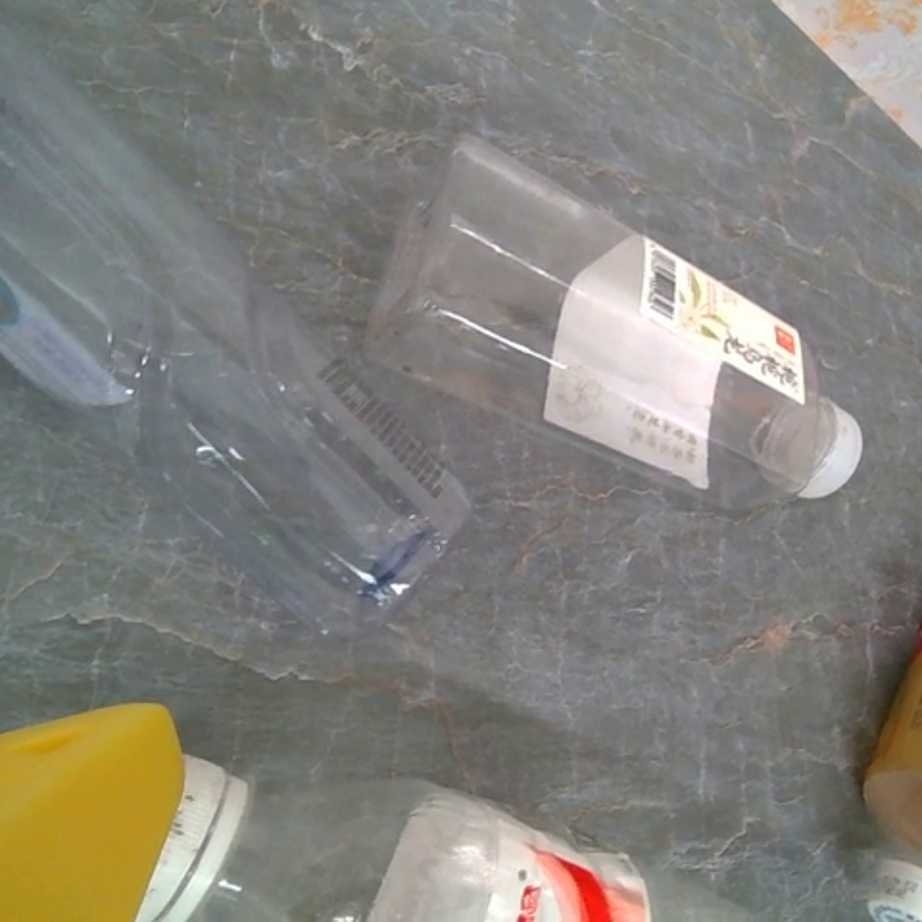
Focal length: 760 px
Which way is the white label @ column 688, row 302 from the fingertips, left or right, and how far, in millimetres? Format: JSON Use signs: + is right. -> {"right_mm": 45}
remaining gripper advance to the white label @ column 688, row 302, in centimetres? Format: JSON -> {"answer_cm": 18.3}
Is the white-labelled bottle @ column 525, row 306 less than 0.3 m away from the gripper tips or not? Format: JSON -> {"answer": true}
